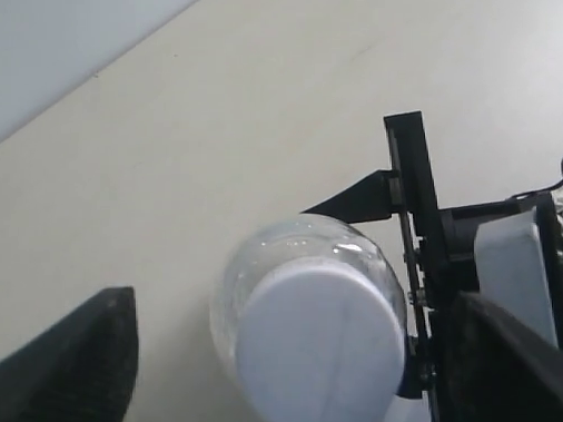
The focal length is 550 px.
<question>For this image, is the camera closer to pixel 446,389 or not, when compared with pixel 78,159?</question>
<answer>Yes</answer>
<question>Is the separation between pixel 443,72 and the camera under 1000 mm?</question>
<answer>Yes</answer>
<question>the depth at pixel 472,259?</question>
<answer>239 mm</answer>
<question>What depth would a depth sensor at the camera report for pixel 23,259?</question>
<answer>361 mm</answer>
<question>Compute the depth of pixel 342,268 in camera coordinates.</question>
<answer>118 mm</answer>
